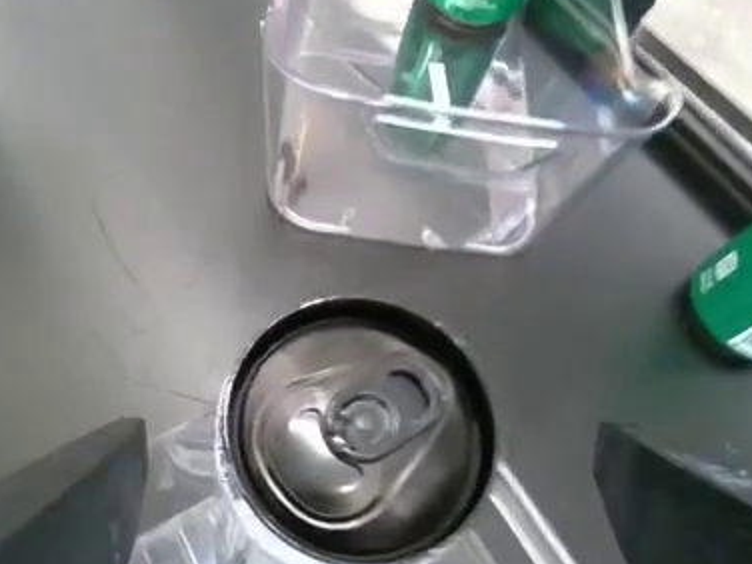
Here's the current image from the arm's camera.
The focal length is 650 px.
remaining gripper advance to the white-and-grey soda can seen at column 361, row 433?
Answer: 0.7 inches
